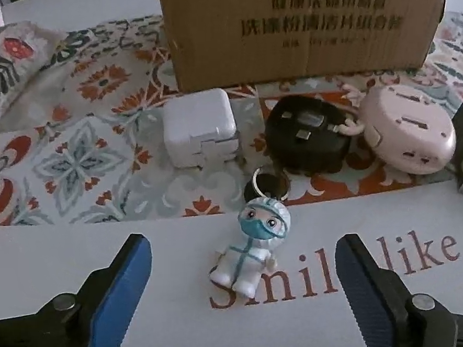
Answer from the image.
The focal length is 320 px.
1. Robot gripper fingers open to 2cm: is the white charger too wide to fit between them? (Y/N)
Y
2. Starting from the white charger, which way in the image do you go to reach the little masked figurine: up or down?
down
